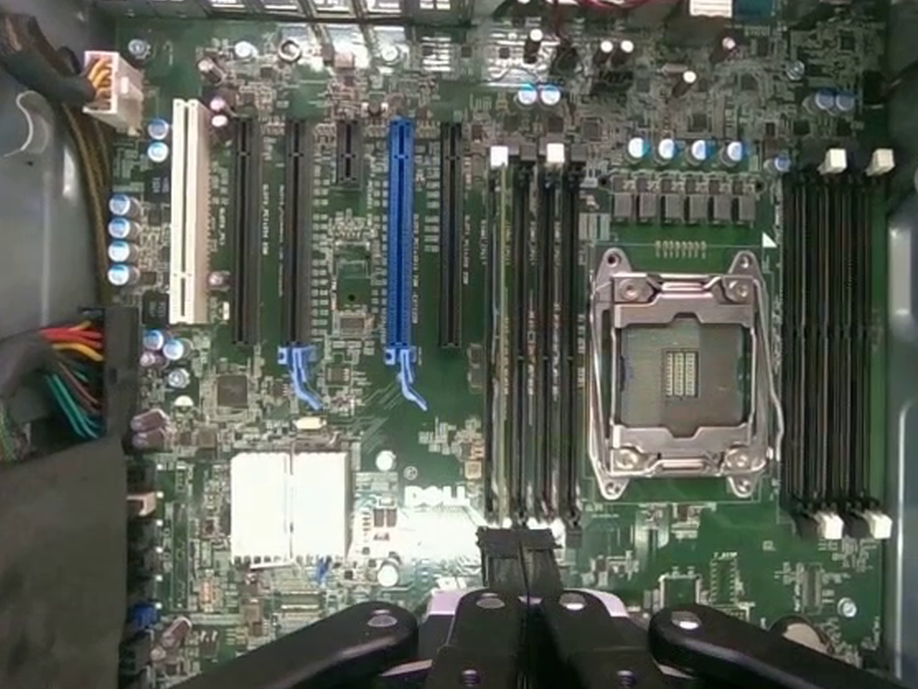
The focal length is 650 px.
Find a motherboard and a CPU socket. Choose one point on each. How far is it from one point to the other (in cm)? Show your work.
Motherboard: at (493, 276), depth ~ 26.6 cm
CPU socket: at (683, 396), depth ~ 26.9 cm
Difference across the image ~ 9.3 cm
Depth difference = 26.9 - 26.6 = 0.3 cm
Straight-line distance = sqrt(difference across the image**2 + depth difference**2) = sqrt(9.3**2 + 0.3**2) = 9.3 cm
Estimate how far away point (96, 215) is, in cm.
25.3
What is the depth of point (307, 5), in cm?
25.3
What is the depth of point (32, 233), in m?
0.22
